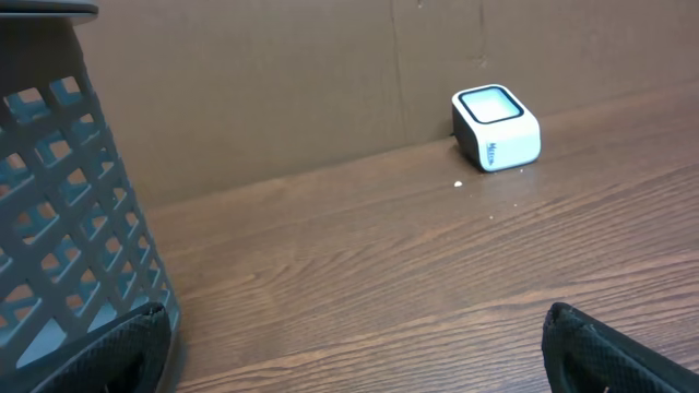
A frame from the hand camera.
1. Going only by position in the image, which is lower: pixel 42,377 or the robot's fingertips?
Pixel 42,377.
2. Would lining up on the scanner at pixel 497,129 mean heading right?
yes
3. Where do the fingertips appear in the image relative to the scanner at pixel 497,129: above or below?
Below.
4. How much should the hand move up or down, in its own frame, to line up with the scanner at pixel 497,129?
0.055 metres down.
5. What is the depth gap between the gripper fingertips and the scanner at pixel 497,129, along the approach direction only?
About 0.399 metres.
